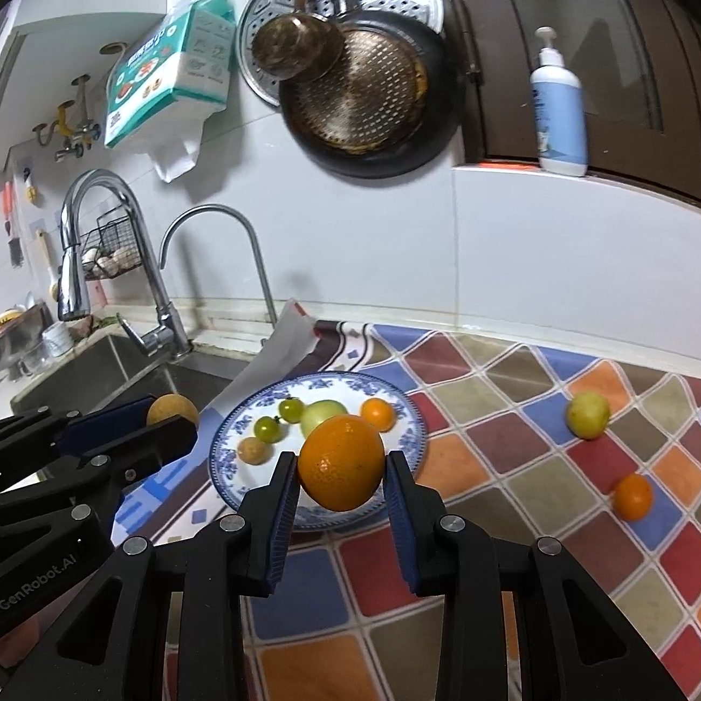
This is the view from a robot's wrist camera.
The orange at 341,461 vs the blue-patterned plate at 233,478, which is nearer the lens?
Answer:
The orange sits closer.
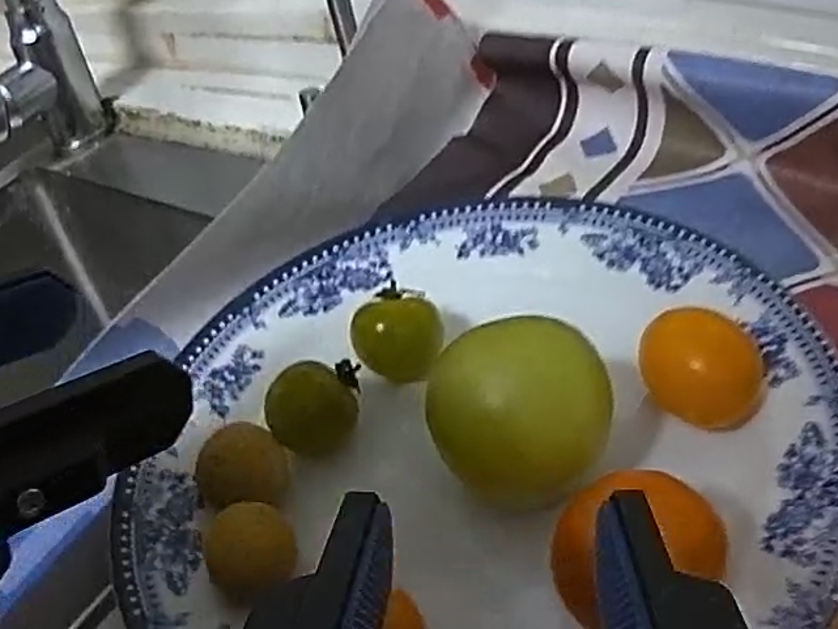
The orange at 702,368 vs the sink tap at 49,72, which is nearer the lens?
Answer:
The orange sits closer.
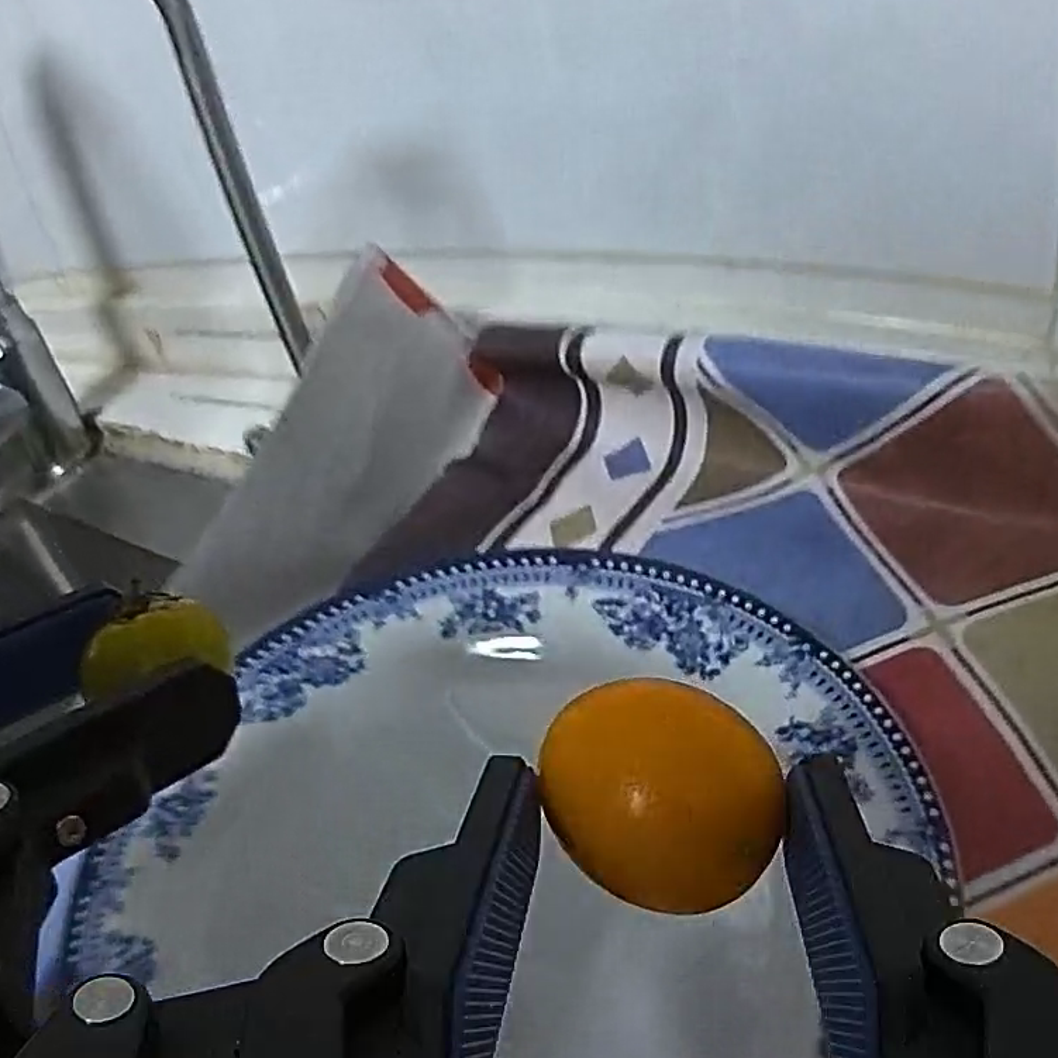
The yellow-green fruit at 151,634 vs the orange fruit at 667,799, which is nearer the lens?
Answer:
The orange fruit sits closer.
